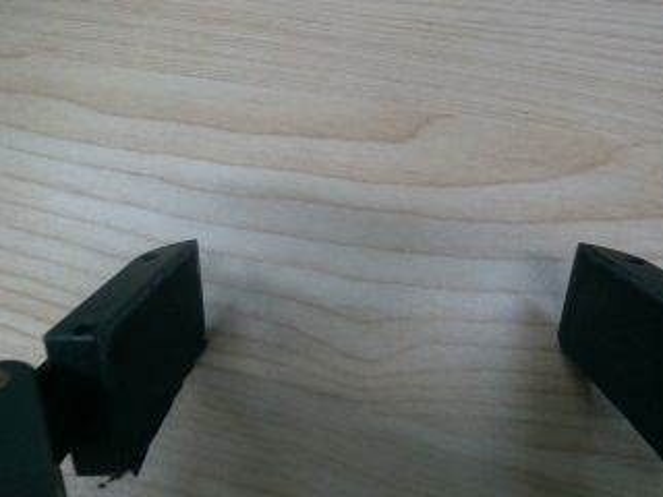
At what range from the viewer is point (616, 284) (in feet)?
0.246

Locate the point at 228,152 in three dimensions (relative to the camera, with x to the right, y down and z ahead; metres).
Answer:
(-0.029, -0.027, 0.126)

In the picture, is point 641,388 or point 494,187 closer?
point 641,388

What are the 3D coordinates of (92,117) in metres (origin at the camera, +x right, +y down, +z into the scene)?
(-0.071, -0.039, 0.133)

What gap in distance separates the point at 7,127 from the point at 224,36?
71mm

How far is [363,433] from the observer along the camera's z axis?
92mm

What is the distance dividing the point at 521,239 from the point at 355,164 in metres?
0.047

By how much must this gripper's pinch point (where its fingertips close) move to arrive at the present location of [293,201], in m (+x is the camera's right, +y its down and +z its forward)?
(-0.020, -0.021, 0.006)

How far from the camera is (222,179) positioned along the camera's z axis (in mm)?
122

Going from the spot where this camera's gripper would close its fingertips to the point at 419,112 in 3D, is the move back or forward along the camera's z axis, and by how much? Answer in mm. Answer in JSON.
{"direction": "forward", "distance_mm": 19}

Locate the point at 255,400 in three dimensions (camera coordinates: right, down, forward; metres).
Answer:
(-0.016, 0.032, 0.095)

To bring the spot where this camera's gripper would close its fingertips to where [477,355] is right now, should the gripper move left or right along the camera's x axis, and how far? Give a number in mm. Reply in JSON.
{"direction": "right", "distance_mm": 22}

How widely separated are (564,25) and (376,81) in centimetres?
6.9

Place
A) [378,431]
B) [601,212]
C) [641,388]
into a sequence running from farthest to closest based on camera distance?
1. [601,212]
2. [378,431]
3. [641,388]

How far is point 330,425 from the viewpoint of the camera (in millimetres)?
92

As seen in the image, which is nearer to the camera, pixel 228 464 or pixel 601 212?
pixel 228 464

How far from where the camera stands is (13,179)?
12.3cm

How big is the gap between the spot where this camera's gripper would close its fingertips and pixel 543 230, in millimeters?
45

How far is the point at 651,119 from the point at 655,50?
3.1 cm

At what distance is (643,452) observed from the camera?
8.9 cm

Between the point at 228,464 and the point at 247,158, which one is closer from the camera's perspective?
the point at 228,464

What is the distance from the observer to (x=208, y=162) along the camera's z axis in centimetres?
12.5

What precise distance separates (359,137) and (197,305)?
6.8 cm

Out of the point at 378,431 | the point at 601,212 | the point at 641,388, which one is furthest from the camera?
the point at 601,212

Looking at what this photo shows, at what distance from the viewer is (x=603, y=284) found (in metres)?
0.078

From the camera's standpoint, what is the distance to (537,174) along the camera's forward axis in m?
0.121

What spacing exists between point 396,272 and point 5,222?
102mm
